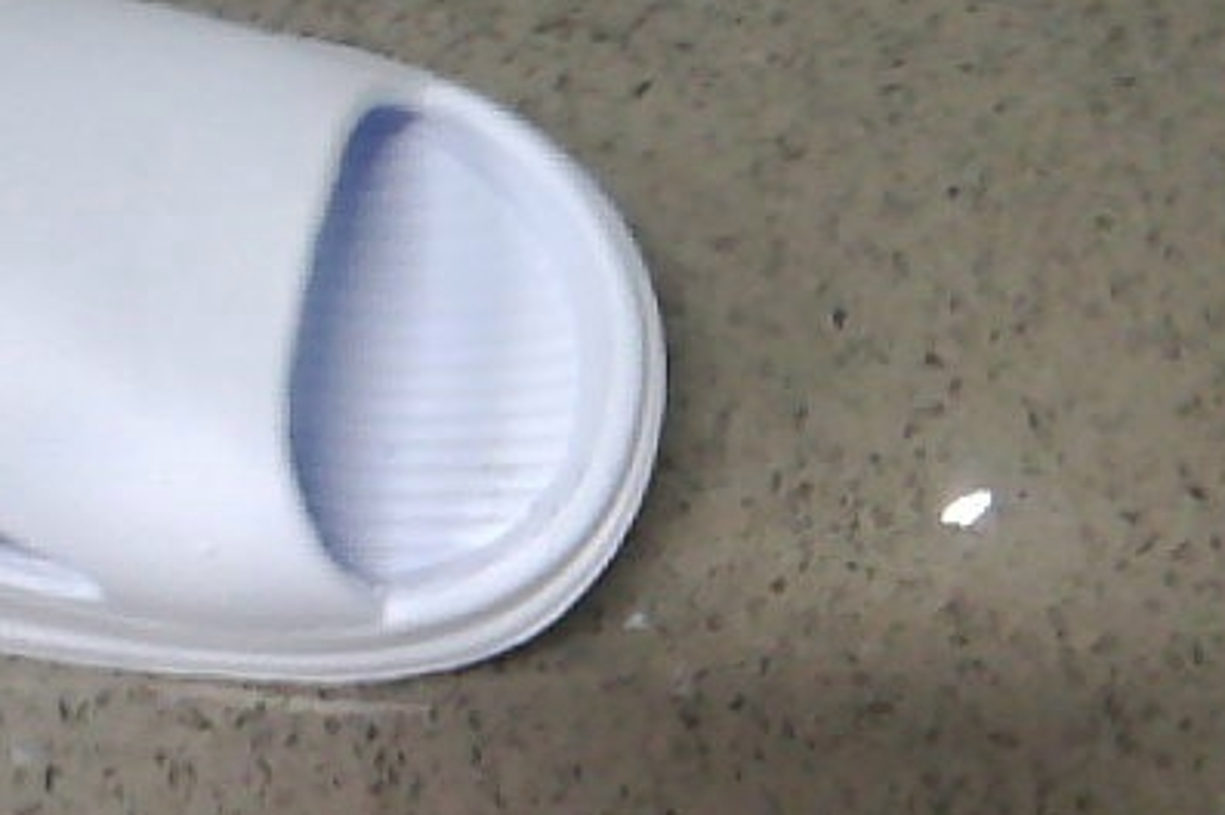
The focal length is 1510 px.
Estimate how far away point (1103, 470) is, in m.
0.235
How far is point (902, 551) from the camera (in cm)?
23.1
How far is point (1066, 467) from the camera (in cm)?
23.5
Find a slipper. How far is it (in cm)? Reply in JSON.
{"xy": [78, 325], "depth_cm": 19.2}
